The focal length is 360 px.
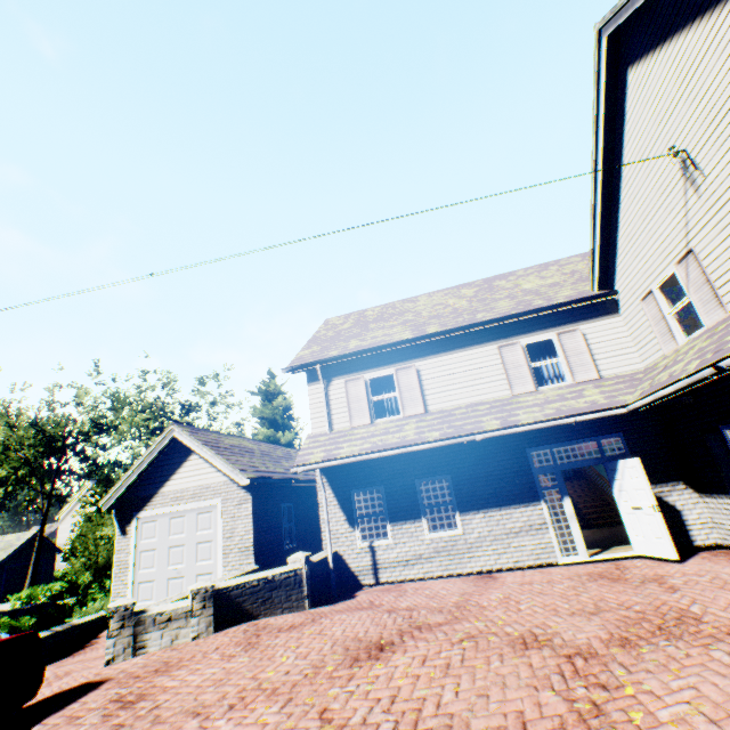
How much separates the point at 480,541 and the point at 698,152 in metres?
9.85

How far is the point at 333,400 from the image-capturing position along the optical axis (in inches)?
484

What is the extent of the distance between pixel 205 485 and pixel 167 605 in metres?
5.63

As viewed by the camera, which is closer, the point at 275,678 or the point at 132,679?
the point at 275,678

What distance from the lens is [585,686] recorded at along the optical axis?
12.1 ft

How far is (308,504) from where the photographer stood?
16.2 meters

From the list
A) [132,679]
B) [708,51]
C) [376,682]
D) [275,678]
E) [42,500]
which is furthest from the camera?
[42,500]

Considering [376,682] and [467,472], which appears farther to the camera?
[467,472]

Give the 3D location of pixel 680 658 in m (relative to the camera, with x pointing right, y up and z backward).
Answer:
(3.48, -3.24, -4.03)

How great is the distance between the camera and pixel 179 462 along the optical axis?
1301 centimetres

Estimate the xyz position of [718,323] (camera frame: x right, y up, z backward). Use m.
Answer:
(6.94, 0.82, -7.18)

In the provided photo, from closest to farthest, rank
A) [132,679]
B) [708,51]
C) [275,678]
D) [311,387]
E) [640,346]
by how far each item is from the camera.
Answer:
[275,678] < [132,679] < [708,51] < [640,346] < [311,387]

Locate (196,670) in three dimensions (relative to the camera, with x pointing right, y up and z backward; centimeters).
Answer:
(-253, -459, -549)

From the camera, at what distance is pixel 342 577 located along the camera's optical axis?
10.6 m

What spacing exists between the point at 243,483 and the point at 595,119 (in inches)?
550

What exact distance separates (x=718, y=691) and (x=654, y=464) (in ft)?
24.9

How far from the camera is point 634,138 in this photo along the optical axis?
849 centimetres

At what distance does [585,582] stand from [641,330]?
6.64 m

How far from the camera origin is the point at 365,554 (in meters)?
10.6

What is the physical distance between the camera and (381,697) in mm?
3914

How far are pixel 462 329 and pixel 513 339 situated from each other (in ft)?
5.33

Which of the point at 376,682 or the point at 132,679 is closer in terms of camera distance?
the point at 376,682

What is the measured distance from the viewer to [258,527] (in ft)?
39.2
